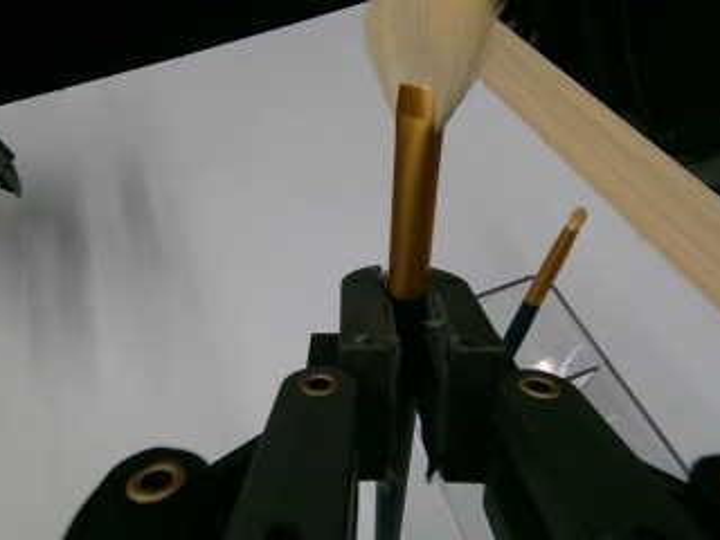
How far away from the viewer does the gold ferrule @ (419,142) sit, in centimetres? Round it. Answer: approximately 8cm
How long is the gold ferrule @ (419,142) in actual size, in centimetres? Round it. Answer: approximately 4cm
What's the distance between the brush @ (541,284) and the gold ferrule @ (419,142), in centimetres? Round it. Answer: approximately 13cm
